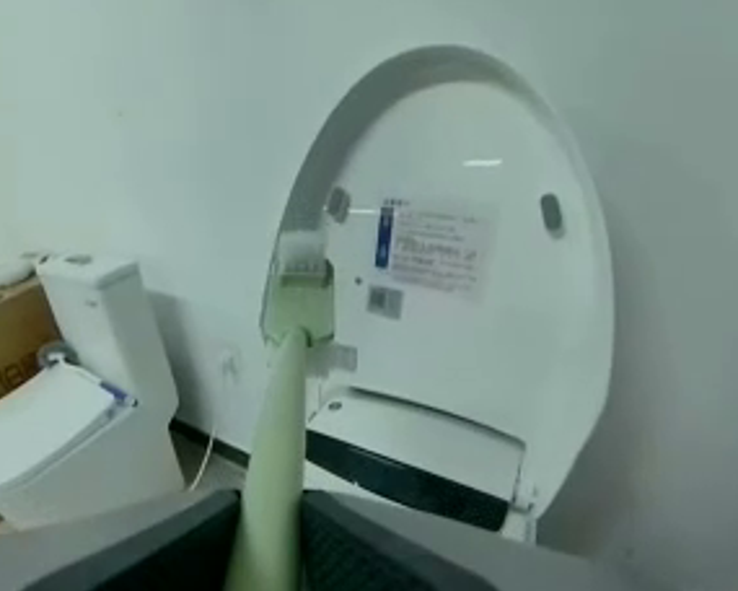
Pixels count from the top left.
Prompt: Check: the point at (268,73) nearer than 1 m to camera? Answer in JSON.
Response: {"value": true}

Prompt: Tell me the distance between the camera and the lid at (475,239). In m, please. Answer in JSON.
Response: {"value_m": 0.458}

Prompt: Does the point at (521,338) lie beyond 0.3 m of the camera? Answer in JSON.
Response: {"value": true}

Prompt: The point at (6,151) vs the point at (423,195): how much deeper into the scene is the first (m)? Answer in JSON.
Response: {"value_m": 0.540}

